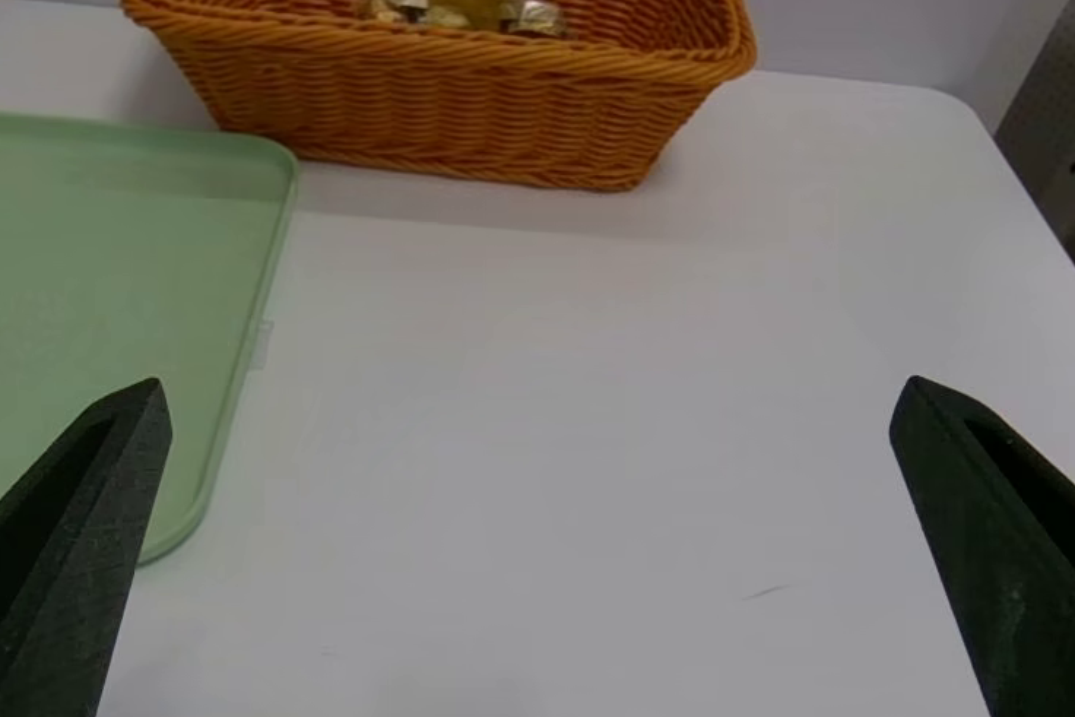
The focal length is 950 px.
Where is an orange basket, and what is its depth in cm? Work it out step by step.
Position in the image: (389, 95)
Edge pixels: (170, 54), (754, 54)
Span in the image = 754 - 170 = 584 px
Actual span ≈ 26.8 cm
Depth = focal length * actual span / span in the image = 950 * 26.8 / 584 = 43.6 cm
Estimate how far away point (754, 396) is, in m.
0.399
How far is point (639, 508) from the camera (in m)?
0.353
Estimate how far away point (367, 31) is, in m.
0.409
